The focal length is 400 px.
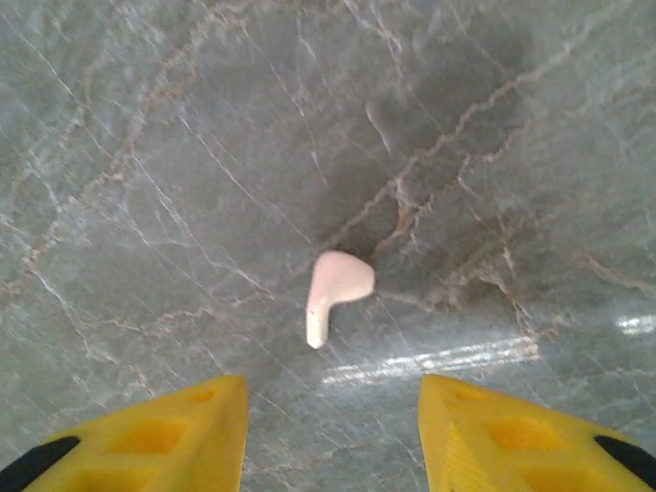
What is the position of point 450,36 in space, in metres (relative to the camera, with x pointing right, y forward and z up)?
(0.026, 0.086, 0.045)

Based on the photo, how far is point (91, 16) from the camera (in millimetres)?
108

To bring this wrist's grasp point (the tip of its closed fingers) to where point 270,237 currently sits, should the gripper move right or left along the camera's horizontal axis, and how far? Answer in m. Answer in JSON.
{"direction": "left", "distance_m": 0.018}

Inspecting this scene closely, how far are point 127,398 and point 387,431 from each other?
0.106 metres

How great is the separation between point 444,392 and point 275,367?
6.9 centimetres

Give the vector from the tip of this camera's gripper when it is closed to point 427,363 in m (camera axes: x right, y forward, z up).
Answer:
(0.028, 0.023, 0.000)

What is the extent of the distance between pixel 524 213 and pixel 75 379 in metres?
0.180

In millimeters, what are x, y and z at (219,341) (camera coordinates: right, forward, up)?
(-38, 136, -34)

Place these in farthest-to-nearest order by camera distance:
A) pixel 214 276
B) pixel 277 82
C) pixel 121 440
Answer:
pixel 214 276 > pixel 277 82 > pixel 121 440

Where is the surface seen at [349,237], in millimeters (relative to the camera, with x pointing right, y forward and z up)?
(5, 109, 1)

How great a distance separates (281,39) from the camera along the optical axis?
96 millimetres

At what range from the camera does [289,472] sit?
149 mm

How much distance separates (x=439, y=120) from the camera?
3.66 inches

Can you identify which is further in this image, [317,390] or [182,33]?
[317,390]

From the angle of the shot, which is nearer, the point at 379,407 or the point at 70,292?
the point at 379,407

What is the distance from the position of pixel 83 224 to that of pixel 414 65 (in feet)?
0.384

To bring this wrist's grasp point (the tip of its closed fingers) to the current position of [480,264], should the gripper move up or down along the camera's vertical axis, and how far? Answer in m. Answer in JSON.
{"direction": "up", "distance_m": 0.029}

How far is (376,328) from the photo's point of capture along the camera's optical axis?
11.7 cm

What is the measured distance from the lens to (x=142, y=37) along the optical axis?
106 mm

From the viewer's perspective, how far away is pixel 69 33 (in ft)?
0.365

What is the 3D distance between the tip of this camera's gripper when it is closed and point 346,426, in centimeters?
4.8

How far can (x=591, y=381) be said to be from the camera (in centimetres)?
10.5

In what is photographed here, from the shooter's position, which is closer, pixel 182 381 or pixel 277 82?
pixel 277 82

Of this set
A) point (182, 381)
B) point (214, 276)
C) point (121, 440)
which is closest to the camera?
point (121, 440)

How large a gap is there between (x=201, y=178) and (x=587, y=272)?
0.343 feet

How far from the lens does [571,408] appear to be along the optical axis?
0.357 ft

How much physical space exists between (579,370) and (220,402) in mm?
91
